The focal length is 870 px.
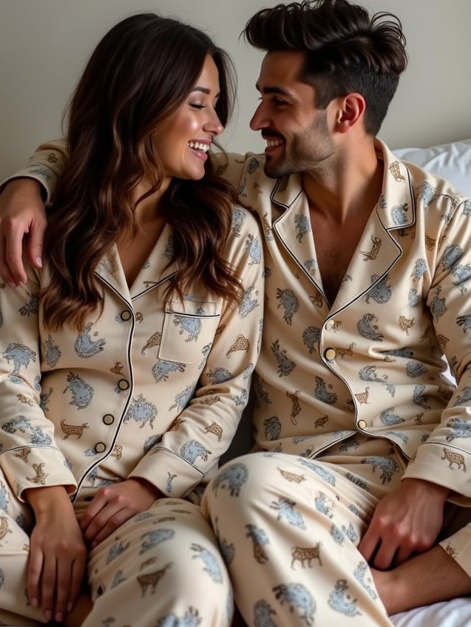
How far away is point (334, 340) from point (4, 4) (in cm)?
120

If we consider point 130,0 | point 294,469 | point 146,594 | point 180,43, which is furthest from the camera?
point 130,0

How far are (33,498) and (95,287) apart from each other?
0.41m

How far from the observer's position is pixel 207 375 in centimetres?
178

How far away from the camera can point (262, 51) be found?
2163 millimetres

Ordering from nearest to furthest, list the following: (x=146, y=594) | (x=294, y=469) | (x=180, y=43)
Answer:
1. (x=146, y=594)
2. (x=294, y=469)
3. (x=180, y=43)

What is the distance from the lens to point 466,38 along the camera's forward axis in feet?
7.69

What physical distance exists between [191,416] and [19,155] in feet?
3.04

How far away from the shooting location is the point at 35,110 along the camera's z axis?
222 cm

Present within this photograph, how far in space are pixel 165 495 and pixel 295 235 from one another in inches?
23.4

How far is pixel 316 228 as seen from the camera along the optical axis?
1.87 meters

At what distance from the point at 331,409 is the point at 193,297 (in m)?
0.36

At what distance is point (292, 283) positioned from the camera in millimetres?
1790

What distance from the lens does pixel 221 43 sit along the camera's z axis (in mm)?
2236

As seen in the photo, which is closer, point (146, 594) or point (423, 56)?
point (146, 594)

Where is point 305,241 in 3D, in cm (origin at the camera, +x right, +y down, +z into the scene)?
(14, -15, 180)

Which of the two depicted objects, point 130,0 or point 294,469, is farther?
point 130,0

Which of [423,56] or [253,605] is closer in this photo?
[253,605]

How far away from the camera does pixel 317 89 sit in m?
1.81

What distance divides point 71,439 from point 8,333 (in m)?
0.24

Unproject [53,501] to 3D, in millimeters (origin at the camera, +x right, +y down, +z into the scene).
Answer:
(-324, 336, 1559)

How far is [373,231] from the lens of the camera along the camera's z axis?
1791mm

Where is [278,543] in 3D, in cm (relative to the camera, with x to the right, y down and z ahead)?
(6, 34, 130)
